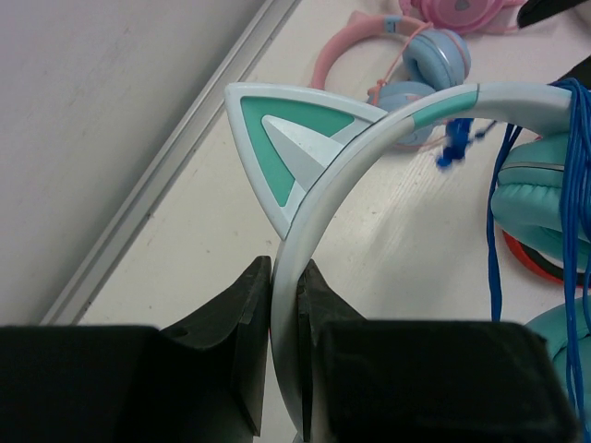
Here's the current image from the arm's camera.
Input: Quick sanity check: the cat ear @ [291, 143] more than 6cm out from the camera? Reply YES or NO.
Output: YES
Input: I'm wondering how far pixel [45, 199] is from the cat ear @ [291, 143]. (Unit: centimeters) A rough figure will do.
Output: About 44cm
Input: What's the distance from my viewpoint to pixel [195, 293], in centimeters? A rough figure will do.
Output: About 47cm
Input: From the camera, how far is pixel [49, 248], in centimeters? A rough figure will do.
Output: About 48cm
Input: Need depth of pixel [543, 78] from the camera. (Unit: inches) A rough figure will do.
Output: About 18in
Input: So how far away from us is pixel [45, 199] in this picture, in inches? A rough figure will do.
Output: About 17in
